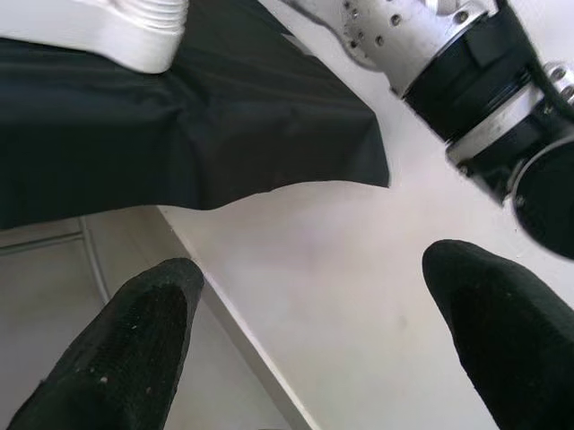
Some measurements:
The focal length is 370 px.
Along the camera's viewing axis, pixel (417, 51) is 19.2 cm out.
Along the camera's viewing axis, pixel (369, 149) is 52.4 cm out.
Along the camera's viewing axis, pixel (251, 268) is 84.5 cm out.
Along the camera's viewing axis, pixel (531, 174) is 17.3 cm out.
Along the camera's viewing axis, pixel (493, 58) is 17.7 cm out.
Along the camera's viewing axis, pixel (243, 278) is 86.0 cm out.
